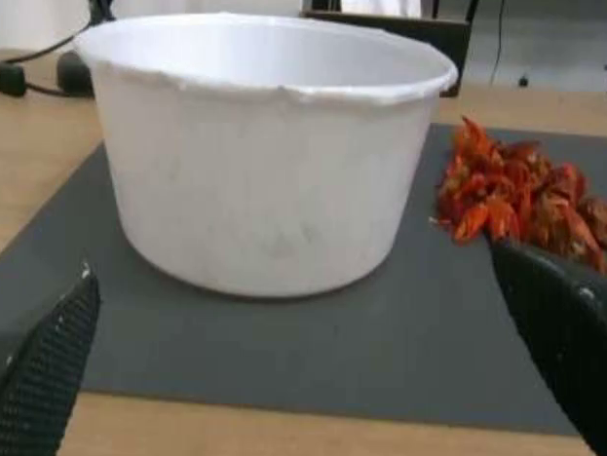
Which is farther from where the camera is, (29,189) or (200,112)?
(29,189)

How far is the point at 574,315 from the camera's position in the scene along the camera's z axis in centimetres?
9.4

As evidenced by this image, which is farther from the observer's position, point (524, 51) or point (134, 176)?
point (524, 51)

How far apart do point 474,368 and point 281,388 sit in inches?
3.63

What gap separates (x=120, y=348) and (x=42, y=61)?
0.604 meters

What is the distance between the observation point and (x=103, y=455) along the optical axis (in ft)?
0.551

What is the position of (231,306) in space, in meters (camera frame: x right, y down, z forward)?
(-0.038, 0.031, 0.247)

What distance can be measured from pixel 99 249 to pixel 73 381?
0.625 feet

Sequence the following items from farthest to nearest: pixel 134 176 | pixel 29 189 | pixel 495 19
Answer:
1. pixel 495 19
2. pixel 29 189
3. pixel 134 176

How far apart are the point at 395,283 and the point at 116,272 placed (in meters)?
0.160

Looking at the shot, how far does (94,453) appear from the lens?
16.8 cm

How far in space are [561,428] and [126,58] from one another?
0.967 feet

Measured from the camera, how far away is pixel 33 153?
15.57 inches

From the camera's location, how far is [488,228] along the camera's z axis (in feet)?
1.127

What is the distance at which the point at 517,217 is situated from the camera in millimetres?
344

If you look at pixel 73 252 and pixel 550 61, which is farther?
pixel 550 61

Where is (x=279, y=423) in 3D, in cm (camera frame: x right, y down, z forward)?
(-1.0, 5.9, 19.1)

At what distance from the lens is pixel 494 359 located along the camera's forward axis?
23.7cm

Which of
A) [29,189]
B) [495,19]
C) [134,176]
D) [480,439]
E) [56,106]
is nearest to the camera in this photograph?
[480,439]

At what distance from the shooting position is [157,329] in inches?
8.89

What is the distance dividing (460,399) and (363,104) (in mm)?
104

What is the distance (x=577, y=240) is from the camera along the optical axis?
30.6 cm

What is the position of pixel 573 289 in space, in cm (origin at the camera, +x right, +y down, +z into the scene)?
(5.0, 0.9, 9.5)
